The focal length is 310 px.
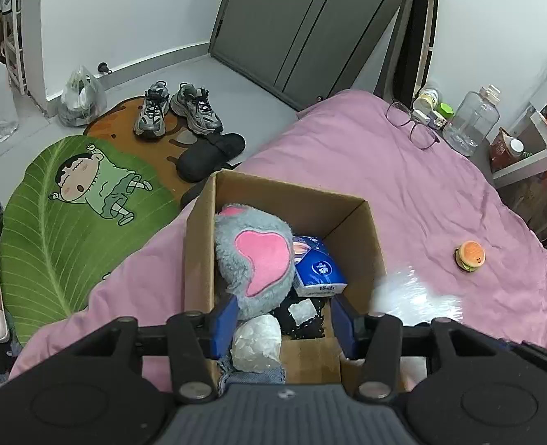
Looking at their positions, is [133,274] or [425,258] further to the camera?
[425,258]

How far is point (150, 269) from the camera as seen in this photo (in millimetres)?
284

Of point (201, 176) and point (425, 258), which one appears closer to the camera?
point (425, 258)

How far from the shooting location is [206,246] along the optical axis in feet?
0.72

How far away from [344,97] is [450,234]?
1.195ft

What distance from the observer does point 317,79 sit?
4.157 ft

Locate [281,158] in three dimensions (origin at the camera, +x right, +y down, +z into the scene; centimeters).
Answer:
(1.1, -9.0, 42.8)

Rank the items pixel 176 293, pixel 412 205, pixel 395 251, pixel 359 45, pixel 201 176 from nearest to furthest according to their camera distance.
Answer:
pixel 176 293
pixel 395 251
pixel 412 205
pixel 201 176
pixel 359 45

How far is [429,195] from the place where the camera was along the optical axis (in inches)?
20.11

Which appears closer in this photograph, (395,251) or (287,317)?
(287,317)

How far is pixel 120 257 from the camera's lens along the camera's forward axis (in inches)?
28.98

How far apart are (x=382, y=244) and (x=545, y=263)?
55.7cm

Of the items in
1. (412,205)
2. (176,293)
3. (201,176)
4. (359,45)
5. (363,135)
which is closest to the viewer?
(176,293)

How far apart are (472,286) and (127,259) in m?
0.50

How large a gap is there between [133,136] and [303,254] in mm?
913

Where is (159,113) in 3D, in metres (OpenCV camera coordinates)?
(-0.402, -0.381, 0.974)

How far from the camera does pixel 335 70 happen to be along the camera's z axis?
3.917ft

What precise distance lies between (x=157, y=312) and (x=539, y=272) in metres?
0.78

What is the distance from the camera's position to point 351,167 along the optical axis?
1.566 feet

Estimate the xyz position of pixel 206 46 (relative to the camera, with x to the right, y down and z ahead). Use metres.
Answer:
(-0.365, -0.934, 1.417)

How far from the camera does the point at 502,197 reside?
98.0cm

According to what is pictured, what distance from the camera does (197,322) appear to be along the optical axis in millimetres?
101

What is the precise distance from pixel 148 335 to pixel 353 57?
4.287 feet
